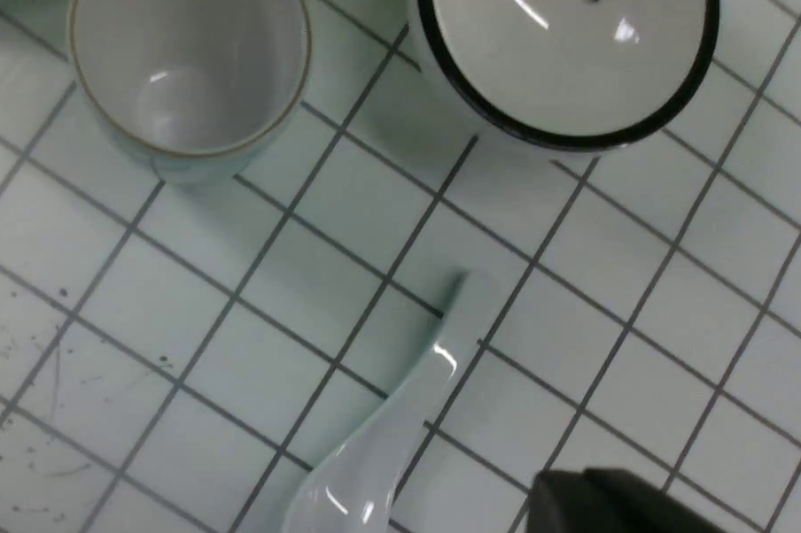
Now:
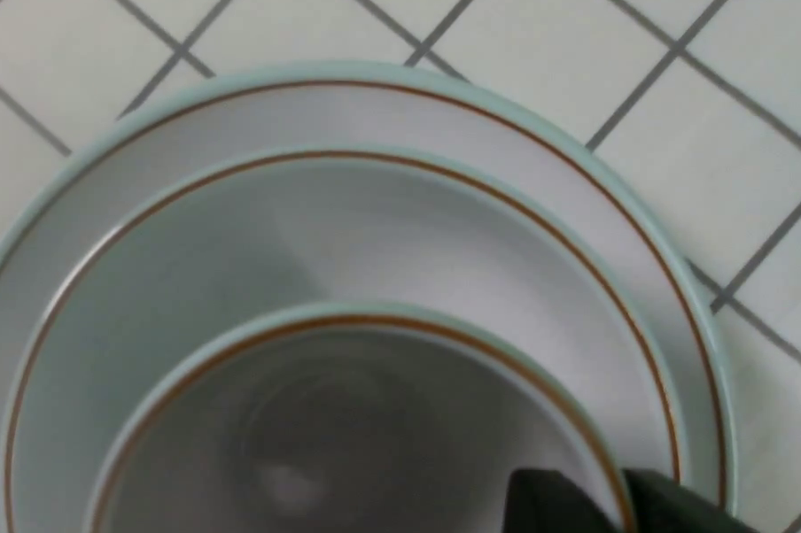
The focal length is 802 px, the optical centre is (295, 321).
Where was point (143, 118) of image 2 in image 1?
out of view
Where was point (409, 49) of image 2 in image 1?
out of view
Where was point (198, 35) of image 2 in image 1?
out of view
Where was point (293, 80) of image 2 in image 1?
out of view
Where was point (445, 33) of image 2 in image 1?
out of view
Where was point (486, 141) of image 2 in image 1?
out of view
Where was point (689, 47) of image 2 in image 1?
out of view
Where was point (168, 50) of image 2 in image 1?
out of view
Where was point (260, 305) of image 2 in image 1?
out of view
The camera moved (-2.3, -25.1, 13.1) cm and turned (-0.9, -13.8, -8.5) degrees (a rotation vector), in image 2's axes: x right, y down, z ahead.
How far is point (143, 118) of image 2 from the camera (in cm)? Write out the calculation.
In image 1: out of view, so can't triangulate
Depth ≈ 19.1 cm
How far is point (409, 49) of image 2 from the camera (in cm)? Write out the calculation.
In image 1: out of view, so can't triangulate
Depth ≈ 20.7 cm
